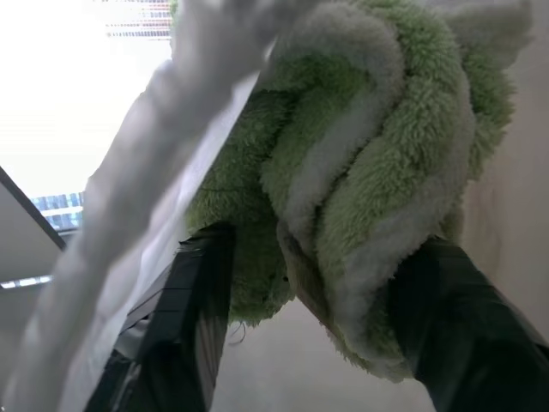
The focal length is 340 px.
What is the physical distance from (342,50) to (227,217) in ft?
0.17

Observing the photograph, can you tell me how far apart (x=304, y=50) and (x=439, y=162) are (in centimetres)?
3.6

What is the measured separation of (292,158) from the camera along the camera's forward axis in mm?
82

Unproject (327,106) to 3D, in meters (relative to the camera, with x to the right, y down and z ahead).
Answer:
(0.013, -0.022, 0.076)

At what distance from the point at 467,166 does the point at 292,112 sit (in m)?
0.04

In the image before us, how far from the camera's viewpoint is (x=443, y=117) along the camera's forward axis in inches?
2.51

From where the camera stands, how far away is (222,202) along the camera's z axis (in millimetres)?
96

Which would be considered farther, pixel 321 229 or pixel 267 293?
pixel 267 293

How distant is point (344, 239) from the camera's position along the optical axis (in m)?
0.07

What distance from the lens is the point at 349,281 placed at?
71 millimetres

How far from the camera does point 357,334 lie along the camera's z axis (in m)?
0.08

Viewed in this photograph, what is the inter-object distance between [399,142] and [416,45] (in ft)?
0.06

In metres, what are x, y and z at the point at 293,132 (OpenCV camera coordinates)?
(0.006, -0.018, 0.084)

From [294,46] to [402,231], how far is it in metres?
0.04

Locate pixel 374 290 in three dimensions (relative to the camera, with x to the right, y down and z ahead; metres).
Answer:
(0.022, 0.018, 0.071)

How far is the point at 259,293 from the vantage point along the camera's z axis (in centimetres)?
10.4

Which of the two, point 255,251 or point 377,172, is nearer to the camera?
point 377,172

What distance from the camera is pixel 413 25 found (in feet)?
0.21

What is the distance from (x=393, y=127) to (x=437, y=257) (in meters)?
0.03

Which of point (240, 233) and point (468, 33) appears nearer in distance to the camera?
point (468, 33)

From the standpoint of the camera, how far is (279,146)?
0.286 feet
